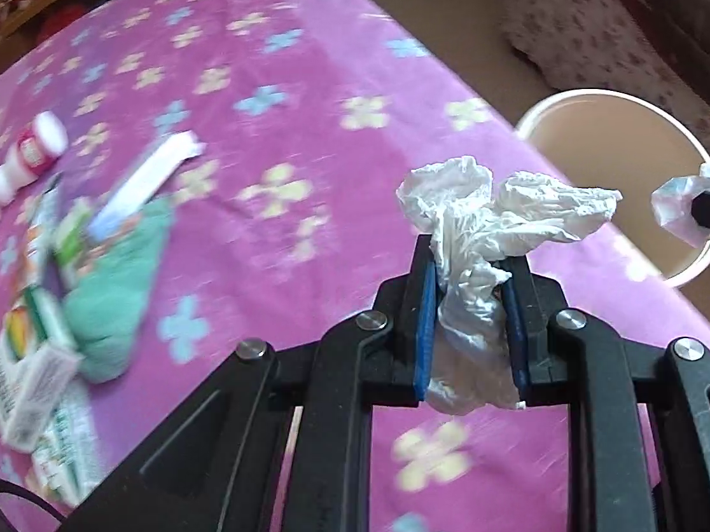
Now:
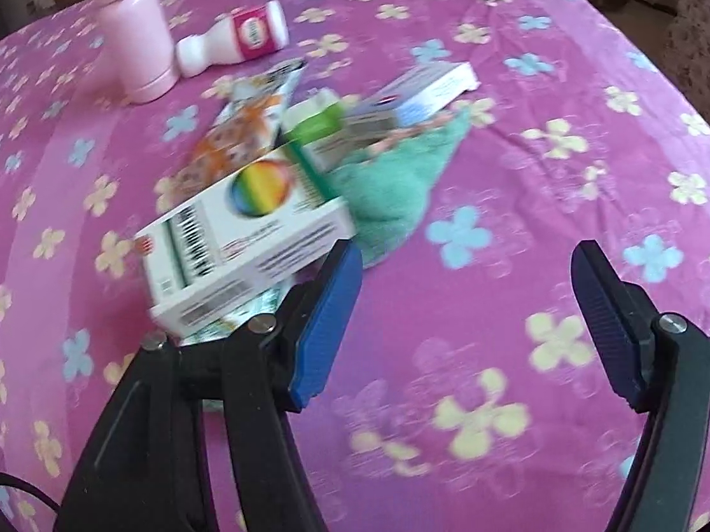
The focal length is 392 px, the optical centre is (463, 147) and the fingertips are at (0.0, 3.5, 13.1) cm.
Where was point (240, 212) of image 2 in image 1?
[12, 357]
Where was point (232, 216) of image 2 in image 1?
[10, 361]
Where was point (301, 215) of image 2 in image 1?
[35, 357]
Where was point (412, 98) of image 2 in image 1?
[108, 206]
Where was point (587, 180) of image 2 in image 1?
[302, 237]
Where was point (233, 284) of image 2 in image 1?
[28, 413]
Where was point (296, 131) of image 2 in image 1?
[63, 249]
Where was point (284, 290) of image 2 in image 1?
[68, 408]
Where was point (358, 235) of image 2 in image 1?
[87, 356]
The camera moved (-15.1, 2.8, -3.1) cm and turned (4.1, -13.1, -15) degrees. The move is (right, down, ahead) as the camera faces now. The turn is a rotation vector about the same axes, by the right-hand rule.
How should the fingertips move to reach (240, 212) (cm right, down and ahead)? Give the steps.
Match in image 1: (12, 357)
Lens distortion: too large to triangulate
Depth ≈ 15.3 cm
Right of the camera ≈ -10.0 cm
Down from the camera ≈ 2.9 cm
From the fingertips = (right, down, depth) − fingertips = (-10.0, 2.9, 15.3) − (0.0, 3.5, 13.1) = (-10.0, -0.6, 2.2) cm
If I closed now, would that point be between the fingertips? no
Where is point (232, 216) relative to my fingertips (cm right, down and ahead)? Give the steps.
Match in image 1: (10, 361)
Lens distortion: too large to triangulate
Depth ≈ 15.2 cm
Right of the camera ≈ -10.4 cm
Down from the camera ≈ 3.1 cm
From the fingertips = (right, down, depth) − fingertips = (-10.4, 3.1, 15.2) − (0.0, 3.5, 13.1) = (-10.4, -0.4, 2.1) cm
If I closed now, would that point be between the fingertips? no
